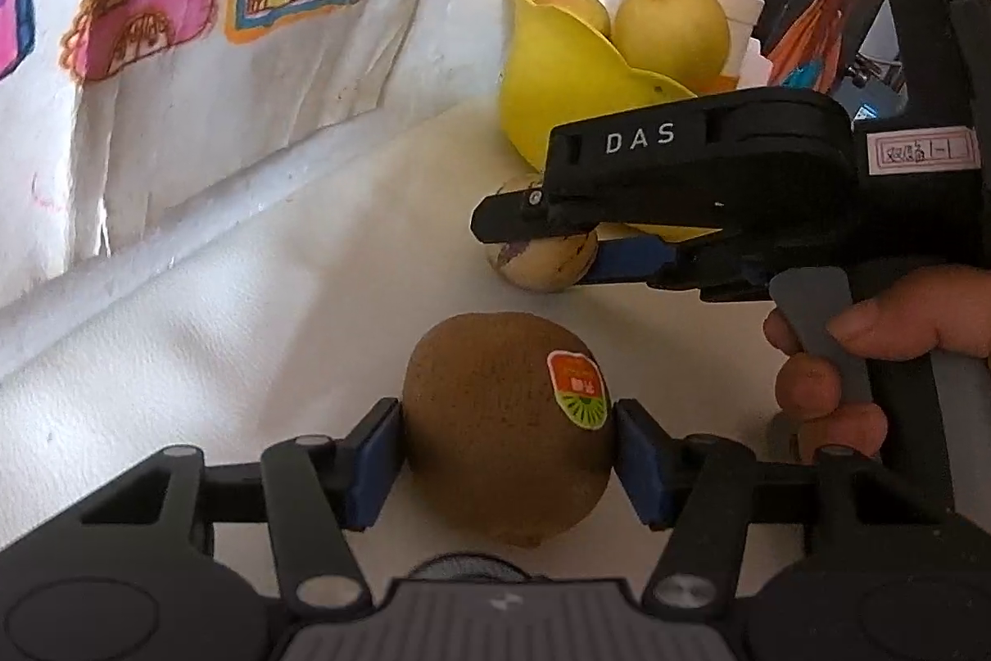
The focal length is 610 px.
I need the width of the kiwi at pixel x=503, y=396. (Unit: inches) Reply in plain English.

For the kiwi at pixel x=503, y=396, the width is 1.8 in.

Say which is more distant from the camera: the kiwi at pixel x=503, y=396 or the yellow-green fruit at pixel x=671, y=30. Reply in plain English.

Of the kiwi at pixel x=503, y=396 and the yellow-green fruit at pixel x=671, y=30, the camera is farther from the yellow-green fruit.

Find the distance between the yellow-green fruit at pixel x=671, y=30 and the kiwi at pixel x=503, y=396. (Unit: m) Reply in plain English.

The Euclidean distance from the yellow-green fruit at pixel x=671, y=30 to the kiwi at pixel x=503, y=396 measures 0.191 m.

